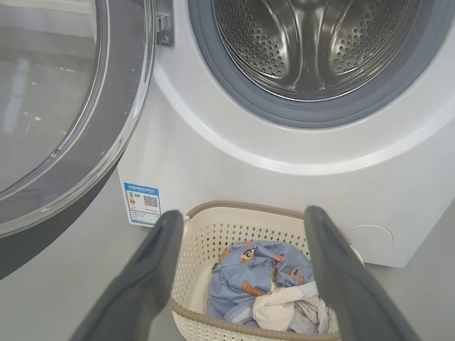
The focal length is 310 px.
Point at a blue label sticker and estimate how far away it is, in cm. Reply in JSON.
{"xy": [142, 203], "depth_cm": 57.2}
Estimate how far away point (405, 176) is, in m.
0.475
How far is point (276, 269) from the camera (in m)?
0.507
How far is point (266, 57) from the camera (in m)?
0.444
